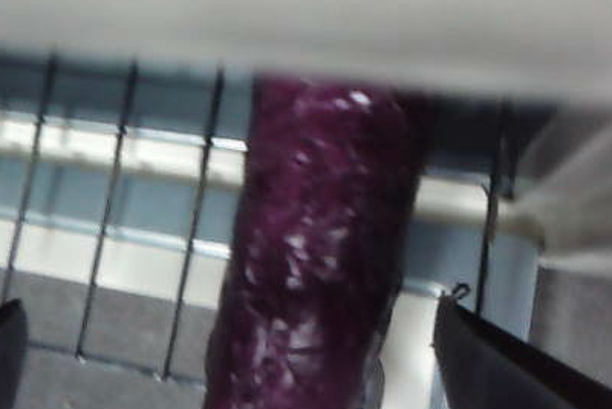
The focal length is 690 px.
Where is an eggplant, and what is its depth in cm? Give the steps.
Location: (309, 308)
Edges: (221, 295), (382, 326)
Apparent size = √((382 − 221)² + (326 − 295)²) = 164 px
Real size ≈ 3.1 cm
Depth = focal length × real size / apparent size = 690 × 3.1 / 164 = 13.0 cm
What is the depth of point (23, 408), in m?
0.249
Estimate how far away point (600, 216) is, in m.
0.142
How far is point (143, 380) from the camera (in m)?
0.239
